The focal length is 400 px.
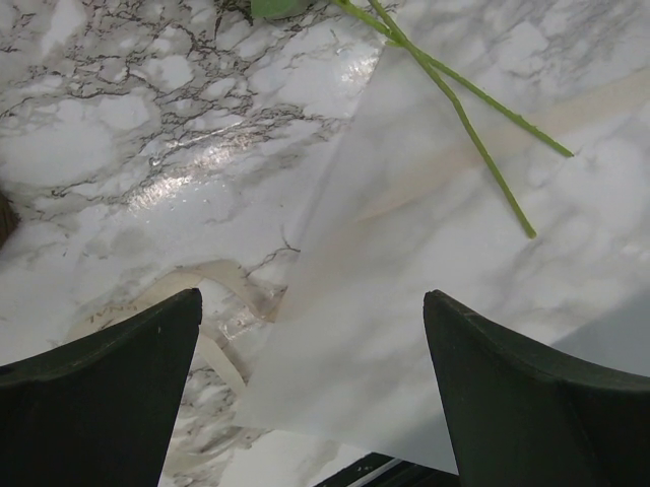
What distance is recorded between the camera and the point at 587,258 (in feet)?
1.187

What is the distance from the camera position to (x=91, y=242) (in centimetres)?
28.9

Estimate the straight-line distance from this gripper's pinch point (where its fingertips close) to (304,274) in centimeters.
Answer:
17.2

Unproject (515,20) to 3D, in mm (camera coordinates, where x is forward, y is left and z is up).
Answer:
(306, -146, 177)

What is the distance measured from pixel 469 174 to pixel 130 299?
28.6cm

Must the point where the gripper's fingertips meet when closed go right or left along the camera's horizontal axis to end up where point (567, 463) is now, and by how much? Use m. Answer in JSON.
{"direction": "right", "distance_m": 0.046}

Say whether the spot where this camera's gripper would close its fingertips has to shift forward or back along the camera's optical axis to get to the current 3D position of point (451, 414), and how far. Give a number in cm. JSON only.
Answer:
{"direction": "back", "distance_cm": 3.1}

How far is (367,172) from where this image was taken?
12.26 inches

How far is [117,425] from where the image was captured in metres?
0.091

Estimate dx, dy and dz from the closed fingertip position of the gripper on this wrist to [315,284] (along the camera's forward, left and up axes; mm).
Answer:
(175, 4, -11)

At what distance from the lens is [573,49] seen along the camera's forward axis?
318 mm

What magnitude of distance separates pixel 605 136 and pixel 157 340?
0.387 meters

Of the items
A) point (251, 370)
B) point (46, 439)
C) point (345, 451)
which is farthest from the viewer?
point (345, 451)

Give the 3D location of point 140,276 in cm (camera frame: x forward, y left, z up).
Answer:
(30.0, 14.2, -2.1)

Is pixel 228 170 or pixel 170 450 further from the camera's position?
pixel 170 450

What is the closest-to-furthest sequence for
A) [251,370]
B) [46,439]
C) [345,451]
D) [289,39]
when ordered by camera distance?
[46,439]
[289,39]
[251,370]
[345,451]

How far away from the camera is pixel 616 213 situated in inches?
14.06

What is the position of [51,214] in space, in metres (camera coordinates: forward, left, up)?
(0.280, 0.197, 0.024)

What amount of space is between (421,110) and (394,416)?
0.268 metres

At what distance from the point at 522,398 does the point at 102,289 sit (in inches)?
11.94

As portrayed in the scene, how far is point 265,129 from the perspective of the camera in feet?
0.959

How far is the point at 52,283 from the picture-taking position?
0.290 m

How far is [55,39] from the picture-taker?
25.9cm

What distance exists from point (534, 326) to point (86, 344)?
0.376 metres

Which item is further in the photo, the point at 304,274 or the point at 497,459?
the point at 304,274

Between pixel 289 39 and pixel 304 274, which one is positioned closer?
pixel 289 39

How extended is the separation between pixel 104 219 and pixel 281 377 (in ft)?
0.613
